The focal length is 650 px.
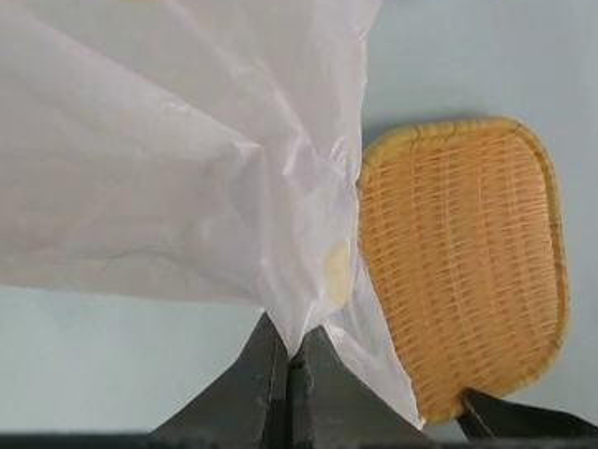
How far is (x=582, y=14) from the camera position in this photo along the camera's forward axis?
538 millimetres

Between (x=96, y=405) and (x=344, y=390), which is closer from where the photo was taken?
(x=344, y=390)

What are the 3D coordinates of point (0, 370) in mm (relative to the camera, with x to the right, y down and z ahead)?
(-143, 70, 301)

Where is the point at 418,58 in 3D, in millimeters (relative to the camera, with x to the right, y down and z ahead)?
(81, -113, 439)

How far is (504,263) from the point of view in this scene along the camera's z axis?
1.551 feet

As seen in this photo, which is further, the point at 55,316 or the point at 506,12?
the point at 506,12

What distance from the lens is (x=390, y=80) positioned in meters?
0.426

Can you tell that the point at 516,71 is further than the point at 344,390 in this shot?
Yes

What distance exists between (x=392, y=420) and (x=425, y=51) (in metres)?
0.394

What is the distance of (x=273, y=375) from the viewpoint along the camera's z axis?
0.333ft

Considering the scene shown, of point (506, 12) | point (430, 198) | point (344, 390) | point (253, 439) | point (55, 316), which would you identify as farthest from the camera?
point (506, 12)

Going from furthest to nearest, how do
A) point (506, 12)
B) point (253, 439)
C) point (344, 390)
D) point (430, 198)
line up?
point (506, 12) → point (430, 198) → point (344, 390) → point (253, 439)

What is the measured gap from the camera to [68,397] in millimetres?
317

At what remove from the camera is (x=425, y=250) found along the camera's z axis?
1.409ft

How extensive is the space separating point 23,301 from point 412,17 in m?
0.304

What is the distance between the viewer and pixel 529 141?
1.558 feet

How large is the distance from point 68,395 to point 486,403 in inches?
10.56

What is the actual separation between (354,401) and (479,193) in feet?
1.293

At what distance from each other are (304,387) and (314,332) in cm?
2.9

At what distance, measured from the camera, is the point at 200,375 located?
0.354 metres

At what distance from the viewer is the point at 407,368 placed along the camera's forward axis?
0.415 m

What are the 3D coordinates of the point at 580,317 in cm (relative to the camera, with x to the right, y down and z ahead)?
(23.6, 7.8, 53.3)
